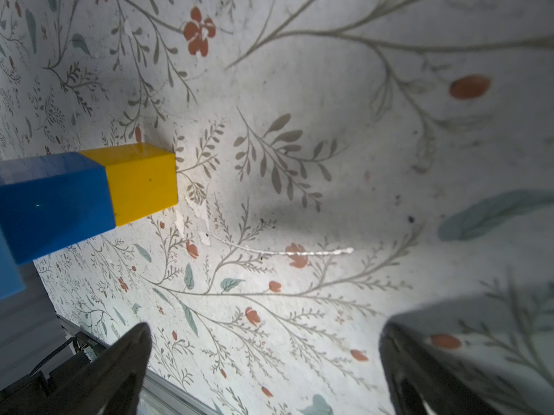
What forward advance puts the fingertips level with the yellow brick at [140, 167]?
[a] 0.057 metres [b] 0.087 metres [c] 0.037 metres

[a] 0.057 metres

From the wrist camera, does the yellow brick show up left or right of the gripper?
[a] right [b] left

[b] left

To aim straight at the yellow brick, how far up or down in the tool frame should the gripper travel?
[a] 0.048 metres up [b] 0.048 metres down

[a] 0.048 metres up

